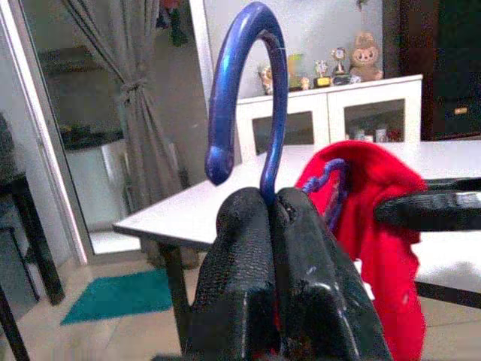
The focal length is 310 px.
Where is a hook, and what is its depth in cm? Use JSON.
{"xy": [256, 22], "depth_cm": 7.3}
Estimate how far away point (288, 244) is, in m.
0.069
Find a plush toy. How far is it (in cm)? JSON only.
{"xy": [364, 56], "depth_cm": 139.1}
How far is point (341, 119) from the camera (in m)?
1.199
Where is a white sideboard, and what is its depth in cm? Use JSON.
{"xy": [326, 116], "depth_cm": 119.4}
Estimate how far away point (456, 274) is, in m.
0.287
